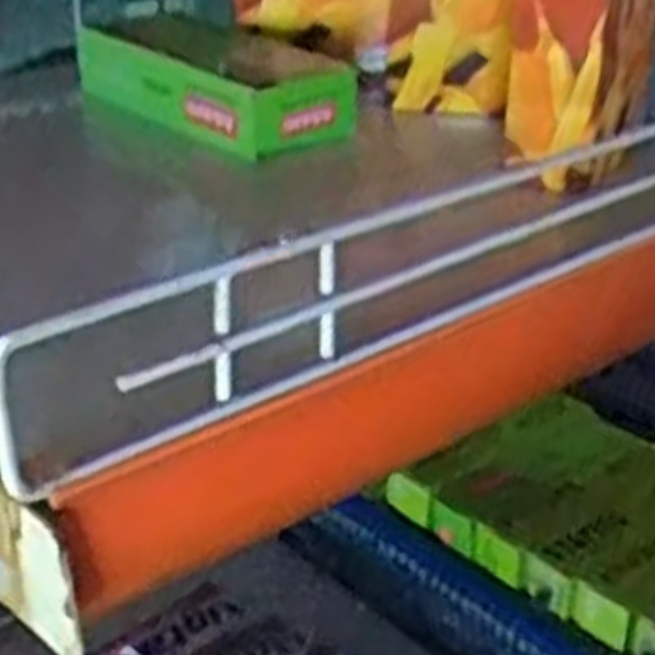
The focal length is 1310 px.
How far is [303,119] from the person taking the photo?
0.541 metres

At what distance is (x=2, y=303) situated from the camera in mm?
697

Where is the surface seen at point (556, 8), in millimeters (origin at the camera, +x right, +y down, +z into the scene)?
(84, -118, 480)

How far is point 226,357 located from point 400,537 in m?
0.326

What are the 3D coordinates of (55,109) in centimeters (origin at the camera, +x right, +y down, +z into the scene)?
(-13.5, -10.9, 67.2)

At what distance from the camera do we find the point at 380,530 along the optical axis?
658mm

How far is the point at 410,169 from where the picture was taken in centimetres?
58.1

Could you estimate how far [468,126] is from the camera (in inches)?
23.28

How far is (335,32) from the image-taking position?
618 millimetres

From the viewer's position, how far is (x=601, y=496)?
2.126 feet

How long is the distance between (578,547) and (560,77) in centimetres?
24.2

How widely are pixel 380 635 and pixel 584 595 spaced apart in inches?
6.24

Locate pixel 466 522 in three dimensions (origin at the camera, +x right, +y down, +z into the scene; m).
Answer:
(0.067, 0.095, 0.632)

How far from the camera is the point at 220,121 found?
537mm

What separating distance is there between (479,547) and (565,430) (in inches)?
3.62

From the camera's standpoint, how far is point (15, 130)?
67.6 centimetres
